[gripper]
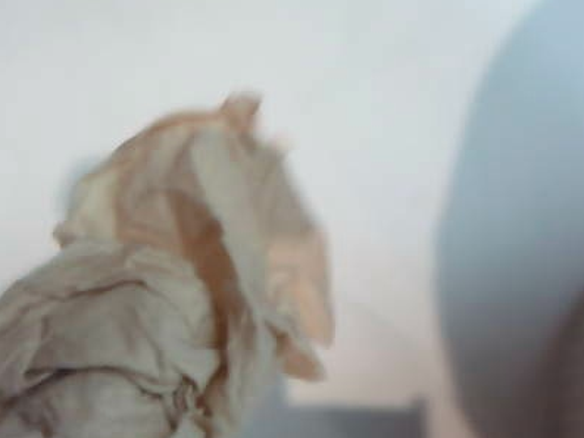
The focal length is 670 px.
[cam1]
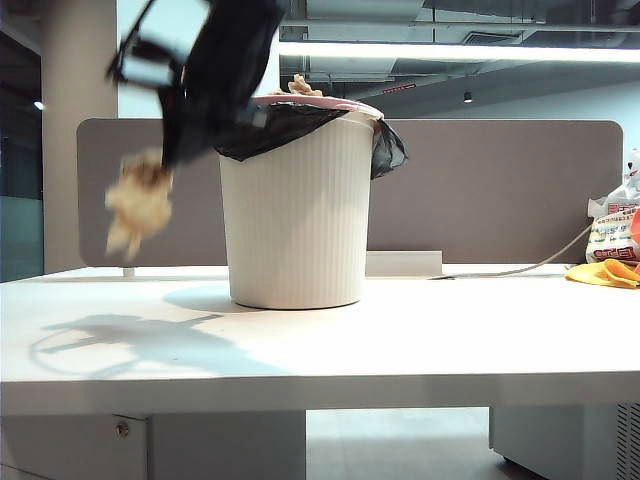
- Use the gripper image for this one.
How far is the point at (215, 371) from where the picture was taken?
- 10.7 centimeters.
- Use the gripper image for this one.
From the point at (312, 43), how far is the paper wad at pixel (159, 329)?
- 23.3 centimeters.
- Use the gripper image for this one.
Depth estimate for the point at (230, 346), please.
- 10.9 centimeters.
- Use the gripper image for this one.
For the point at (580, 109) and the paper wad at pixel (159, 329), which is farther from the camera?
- The point at (580, 109).
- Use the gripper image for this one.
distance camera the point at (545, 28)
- 32.2 centimeters.
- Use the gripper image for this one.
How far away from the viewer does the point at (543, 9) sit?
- 32.5 centimeters.
